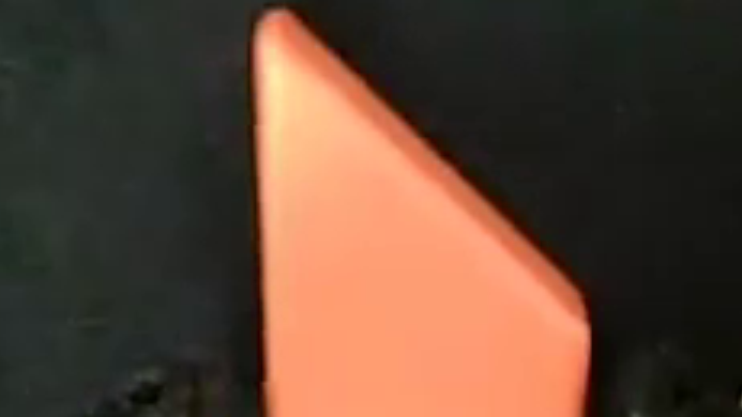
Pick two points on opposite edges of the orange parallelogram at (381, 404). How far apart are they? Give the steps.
Real size ≈ 2.6 cm
Edge pixels: (266, 408), (587, 398)
Apparent size = √((587 − 266)² + (408 − 398)²) = 321 px
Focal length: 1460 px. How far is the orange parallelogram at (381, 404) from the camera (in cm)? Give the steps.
Depth = focal length × real size ÷ apparent size = 1460 × 2.6 ÷ 321 = 11.8 cm
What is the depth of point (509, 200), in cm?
11.7
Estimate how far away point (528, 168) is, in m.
0.115
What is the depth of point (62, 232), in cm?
12.0
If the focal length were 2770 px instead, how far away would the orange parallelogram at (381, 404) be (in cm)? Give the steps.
Depth = focal length × real size ÷ apparent size = 2770 × 2.6 ÷ 321 = 22.4 cm
